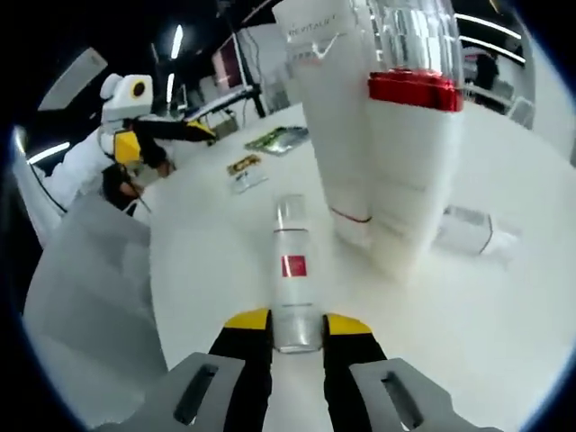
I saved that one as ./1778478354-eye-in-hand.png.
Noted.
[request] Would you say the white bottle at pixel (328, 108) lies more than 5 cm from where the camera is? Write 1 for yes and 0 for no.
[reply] 1
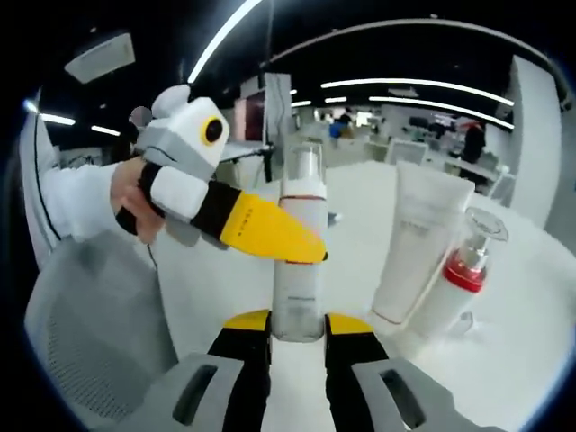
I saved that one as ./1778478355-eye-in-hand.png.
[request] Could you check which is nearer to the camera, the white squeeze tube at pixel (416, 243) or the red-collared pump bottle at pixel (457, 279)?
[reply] The red-collared pump bottle is nearer the lens.
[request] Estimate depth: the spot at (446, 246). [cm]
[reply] About 11.2 cm.
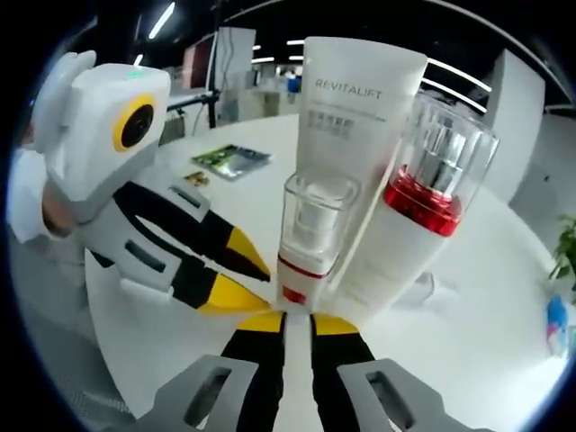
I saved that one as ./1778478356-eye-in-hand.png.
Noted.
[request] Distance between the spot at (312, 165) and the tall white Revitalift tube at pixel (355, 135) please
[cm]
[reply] 2.7 cm or so.
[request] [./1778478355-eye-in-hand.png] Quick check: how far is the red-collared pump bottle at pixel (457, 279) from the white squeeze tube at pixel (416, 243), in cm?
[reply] I'd say 4.5 cm.
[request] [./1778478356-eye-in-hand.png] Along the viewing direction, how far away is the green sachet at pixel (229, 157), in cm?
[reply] I'd say 36.2 cm.
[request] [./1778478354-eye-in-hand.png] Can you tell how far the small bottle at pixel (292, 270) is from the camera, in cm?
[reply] Somewhere near 11.3 cm.
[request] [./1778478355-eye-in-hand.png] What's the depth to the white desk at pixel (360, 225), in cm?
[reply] It's about 41.4 cm away.
